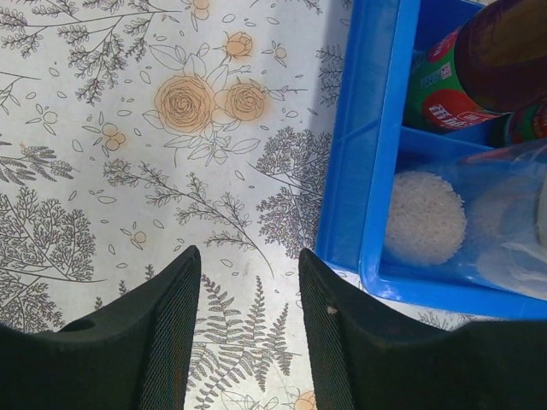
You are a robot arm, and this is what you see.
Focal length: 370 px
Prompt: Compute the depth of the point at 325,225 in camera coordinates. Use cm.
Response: It's about 24.0 cm away.

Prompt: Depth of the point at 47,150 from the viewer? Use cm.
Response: Roughly 22.4 cm.

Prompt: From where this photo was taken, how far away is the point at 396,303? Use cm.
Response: About 26.7 cm.

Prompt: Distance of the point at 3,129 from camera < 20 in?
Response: yes

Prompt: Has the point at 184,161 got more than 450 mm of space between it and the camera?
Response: no

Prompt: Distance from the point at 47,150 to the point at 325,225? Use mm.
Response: ~183 mm

